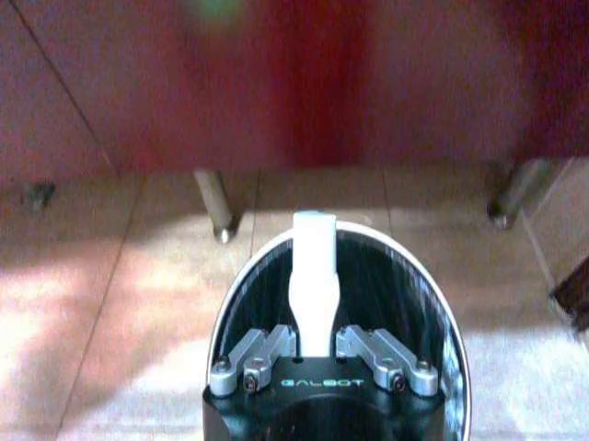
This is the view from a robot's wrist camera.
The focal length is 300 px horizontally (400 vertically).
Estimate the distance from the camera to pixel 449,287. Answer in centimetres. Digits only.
59.9

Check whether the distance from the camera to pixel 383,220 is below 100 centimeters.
Yes.

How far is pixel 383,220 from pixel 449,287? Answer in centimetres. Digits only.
17.1

